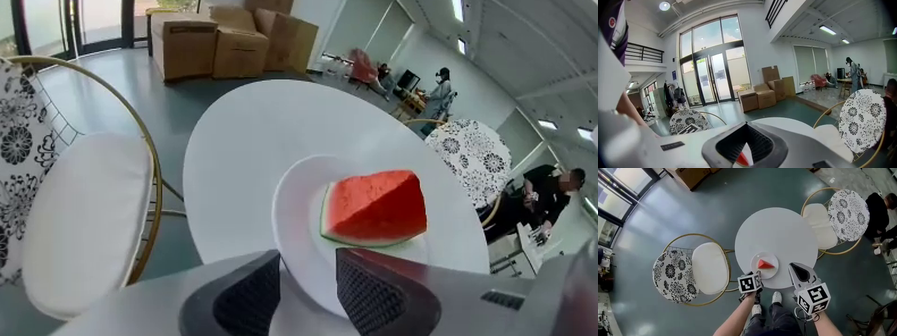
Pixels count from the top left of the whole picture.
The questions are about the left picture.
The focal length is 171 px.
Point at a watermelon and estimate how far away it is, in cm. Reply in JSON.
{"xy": [376, 209], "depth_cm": 12.7}
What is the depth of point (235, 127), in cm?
17.8
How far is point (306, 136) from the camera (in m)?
0.228
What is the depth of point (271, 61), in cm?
189.8
